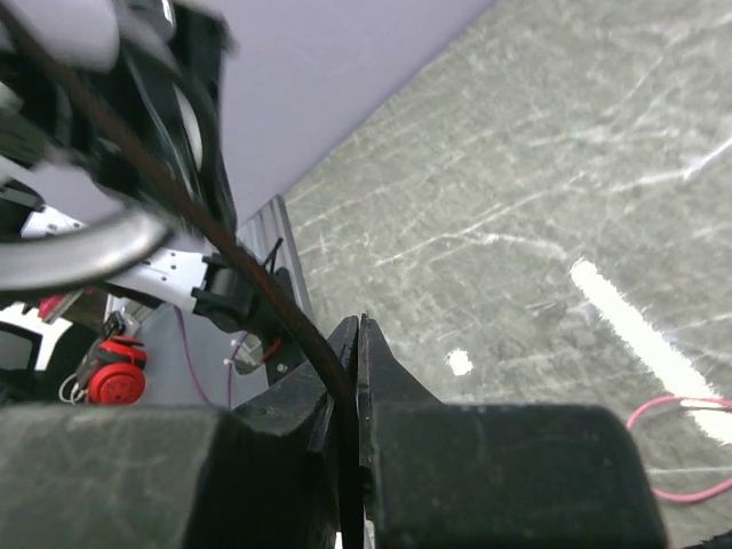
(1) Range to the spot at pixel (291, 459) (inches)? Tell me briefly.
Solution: Maybe 1.9in.
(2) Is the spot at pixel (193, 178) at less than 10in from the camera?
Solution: Yes
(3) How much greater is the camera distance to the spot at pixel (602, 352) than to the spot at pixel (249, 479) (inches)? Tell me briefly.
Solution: By about 13.8in.
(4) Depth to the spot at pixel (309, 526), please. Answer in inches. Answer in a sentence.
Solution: The spot at pixel (309, 526) sits about 2.5in away.
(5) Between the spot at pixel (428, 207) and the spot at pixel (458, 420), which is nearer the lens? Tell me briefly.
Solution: The spot at pixel (458, 420), it seems.
